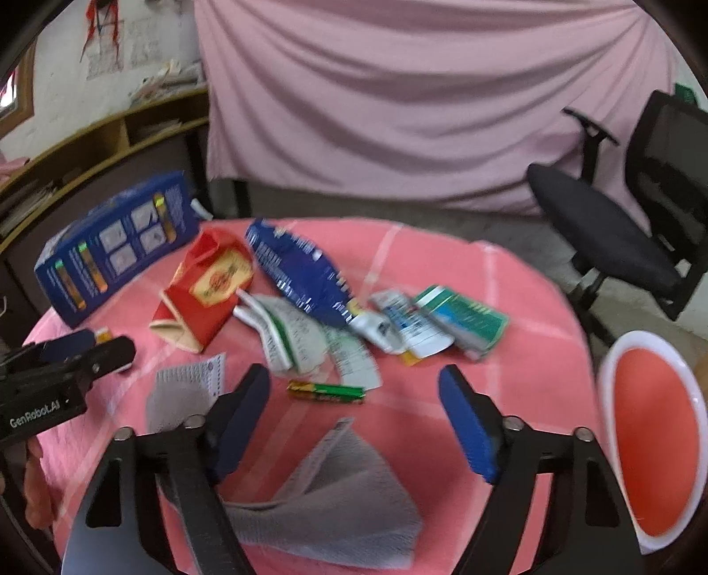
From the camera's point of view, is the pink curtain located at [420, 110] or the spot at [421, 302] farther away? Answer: pink curtain located at [420, 110]
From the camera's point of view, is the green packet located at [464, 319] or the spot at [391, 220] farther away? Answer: spot at [391, 220]
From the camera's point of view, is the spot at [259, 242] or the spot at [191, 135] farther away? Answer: spot at [191, 135]
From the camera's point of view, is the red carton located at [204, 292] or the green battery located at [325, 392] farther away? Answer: red carton
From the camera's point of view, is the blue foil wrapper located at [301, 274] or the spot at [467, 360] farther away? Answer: blue foil wrapper located at [301, 274]
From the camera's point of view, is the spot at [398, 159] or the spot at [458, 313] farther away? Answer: spot at [398, 159]
